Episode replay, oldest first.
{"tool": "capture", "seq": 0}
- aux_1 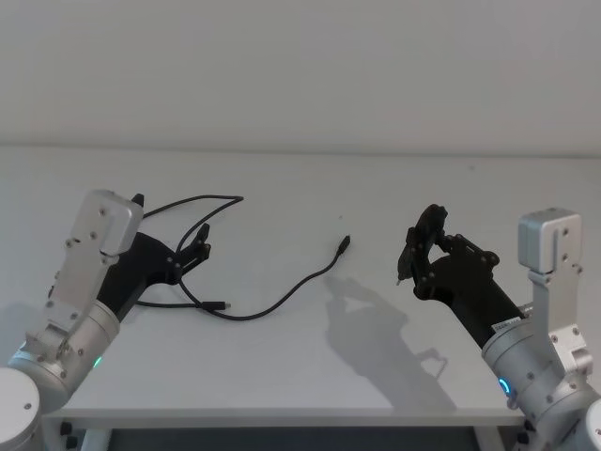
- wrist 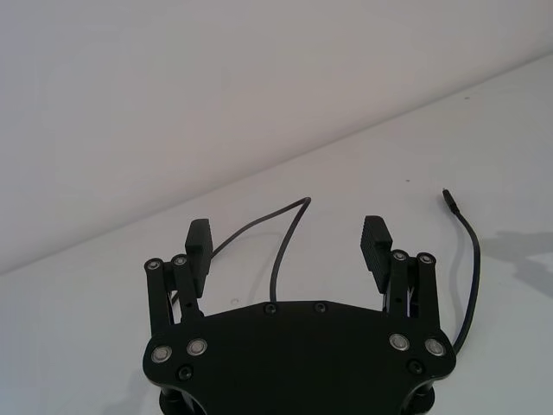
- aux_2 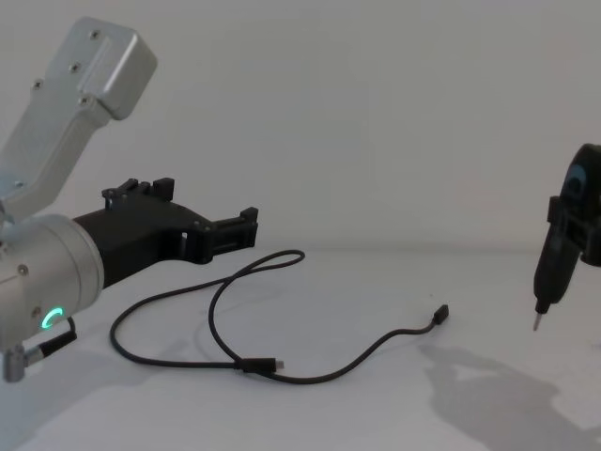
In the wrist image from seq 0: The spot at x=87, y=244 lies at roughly 0.491 m from the camera.
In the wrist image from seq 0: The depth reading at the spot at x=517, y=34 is 0.609 m.
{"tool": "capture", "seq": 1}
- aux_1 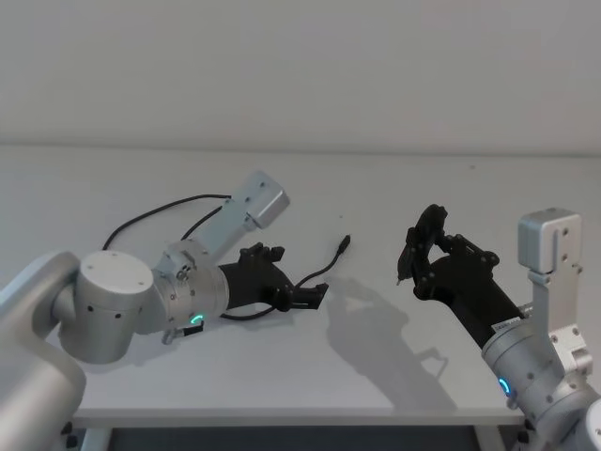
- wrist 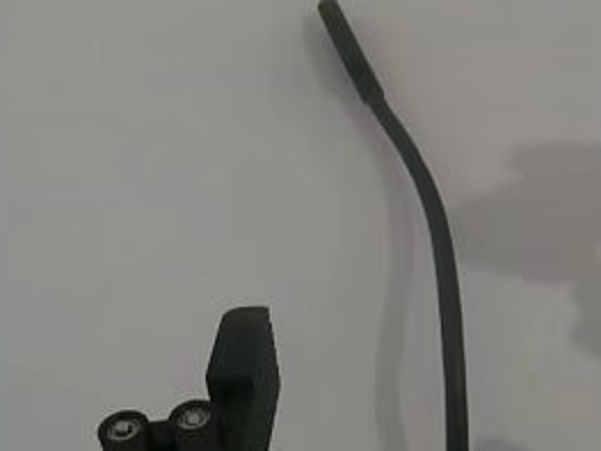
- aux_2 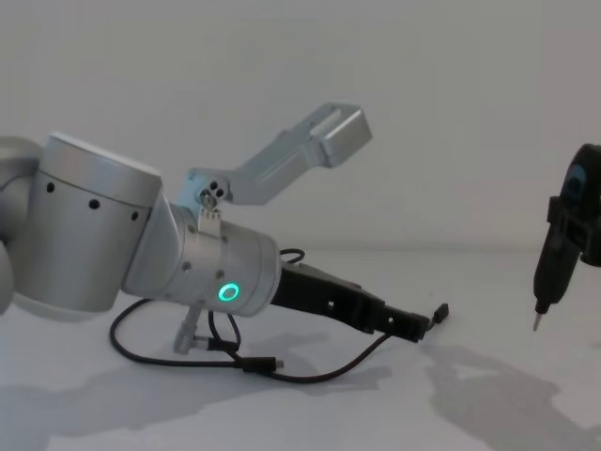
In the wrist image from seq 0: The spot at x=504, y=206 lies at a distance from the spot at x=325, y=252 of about 0.202 m.
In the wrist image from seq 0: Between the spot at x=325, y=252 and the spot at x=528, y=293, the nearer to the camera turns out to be the spot at x=528, y=293.
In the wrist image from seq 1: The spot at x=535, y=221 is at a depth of 0.250 m.
